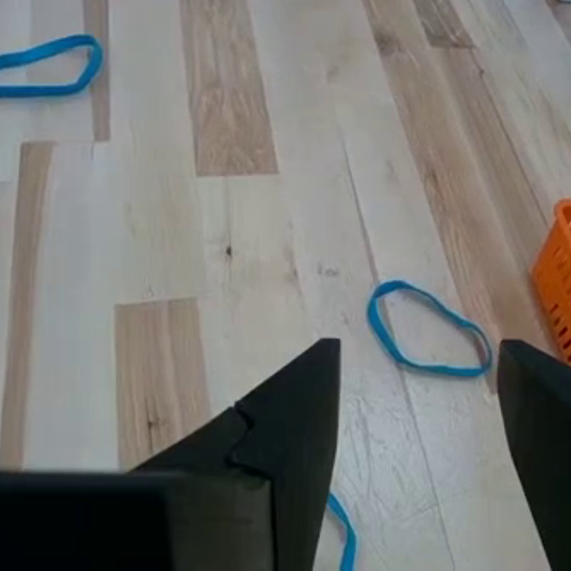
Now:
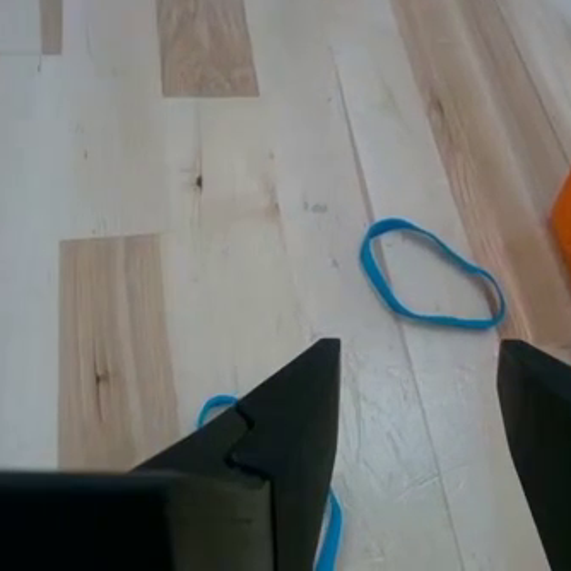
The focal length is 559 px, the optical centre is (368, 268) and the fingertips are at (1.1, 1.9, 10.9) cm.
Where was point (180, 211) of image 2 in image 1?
[213, 277]
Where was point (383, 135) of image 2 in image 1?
[386, 205]
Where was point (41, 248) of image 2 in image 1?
[99, 312]
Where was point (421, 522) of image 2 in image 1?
[423, 546]
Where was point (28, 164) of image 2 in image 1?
[86, 239]
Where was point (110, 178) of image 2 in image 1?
[154, 249]
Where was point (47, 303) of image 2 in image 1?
[105, 359]
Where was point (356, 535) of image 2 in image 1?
[368, 558]
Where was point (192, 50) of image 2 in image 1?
[220, 134]
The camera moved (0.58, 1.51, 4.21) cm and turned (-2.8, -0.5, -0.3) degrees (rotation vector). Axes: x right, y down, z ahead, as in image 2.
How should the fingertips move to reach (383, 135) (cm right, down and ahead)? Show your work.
In image 1: (386, 205)
Lens distortion: small
Without the rotation = (386, 205) rotated by (2.8, 0.5, 0.3) degrees = (391, 177)
Disparity in y = 177 - 135 = 42 px
Pixels from centre = 177 - 268 = -91 px
Depth = (focal length * move down - pixels from centre * move ahead) / disparity = (559 * 1.51 - (-91) * 4.21) / 42 = (844.09 - (-383.11)) / 42 = 1227.2 / 42 = 29.2 cm
Right of the camera = (x - centre x) * depth / focal length = (383 - 368) * 29.2 / 559 = 0.8 cm
Down from the camera = (y - centre y) * depth / focal length = (135 - 268) * 29.2 / 559 = -6.9 cm
From the fingertips = (right, down, depth) - fingertips = (0.8, -6.9, 29.2) - (1.1, 1.9, 10.9) = (-0.3, -8.8, 18.3) cm
Would closing now pinch that exact spot? no
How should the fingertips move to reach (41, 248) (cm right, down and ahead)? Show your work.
In image 1: (99, 312)
Lens distortion: small
Without the rotation = (99, 312) rotated by (2.8, 0.5, 0.3) degrees = (106, 283)
Disparity in x = 106 - 41 = 65 px
Pixels from centre = 106 - 368 = -262 px
Depth = (focal length * move right - pixels from centre * move ahead) / disparity = (559 * 0.58 - (-262) * 4.21) / 65 = (324.22 - (-1103.02)) / 65 = 1427.24 / 65 = 22.0 cm
Right of the camera: about -13.0 cm
Down from the camera: about -0.8 cm
From the fingertips = (right, down, depth) - fingertips = (-13.0, -0.8, 22.0) - (1.1, 1.9, 10.9) = (-14.1, -2.7, 11.1) cm
Would closing now pinch that exact spot? no
